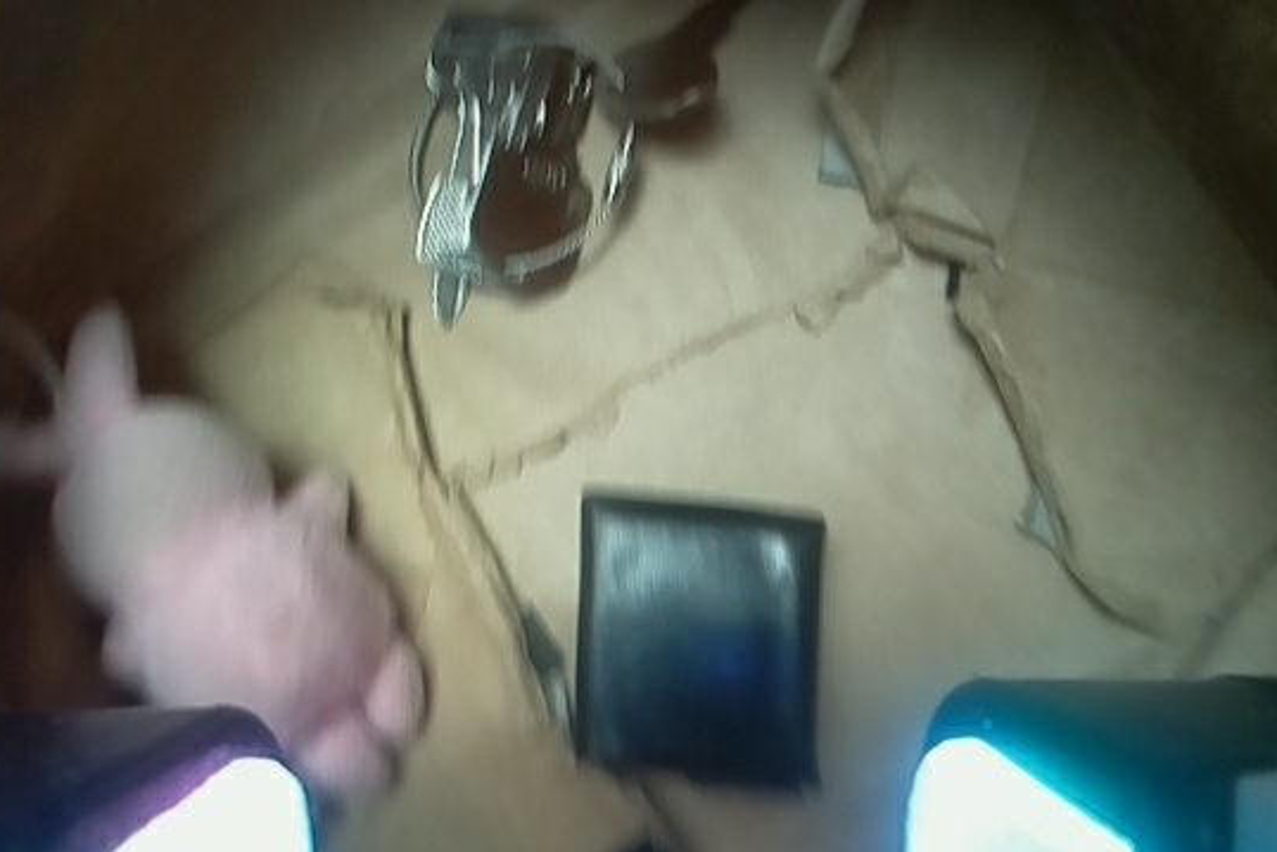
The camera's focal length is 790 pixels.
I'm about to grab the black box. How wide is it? about 4.2 cm
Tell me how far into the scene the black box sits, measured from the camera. about 13.6 cm
